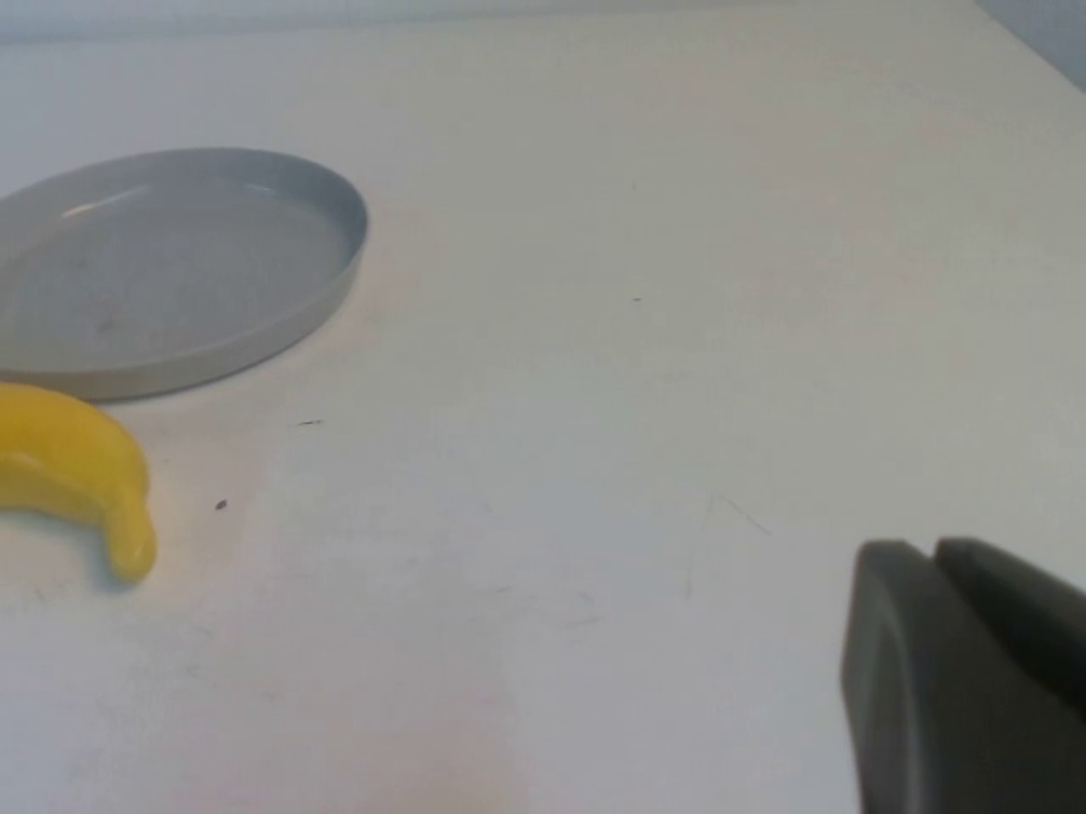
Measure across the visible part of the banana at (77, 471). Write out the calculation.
Physical span: about 3.6 cm
Edges: (52, 514), (109, 418)
Span in pixels = sqrt((109 - 52)^2 + (514 - 418)^2) = 112 px
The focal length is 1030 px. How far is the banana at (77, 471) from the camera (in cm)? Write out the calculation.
Depth = focal length * physical span / span in pixels = 1030 * 3.6 / 112 = 33.1 cm
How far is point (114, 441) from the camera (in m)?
0.332
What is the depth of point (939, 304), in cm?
43.8
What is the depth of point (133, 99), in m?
0.658
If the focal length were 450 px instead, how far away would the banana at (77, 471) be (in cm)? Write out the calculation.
Depth = focal length * physical span / span in pixels = 450 * 3.6 / 112 = 14.5 cm
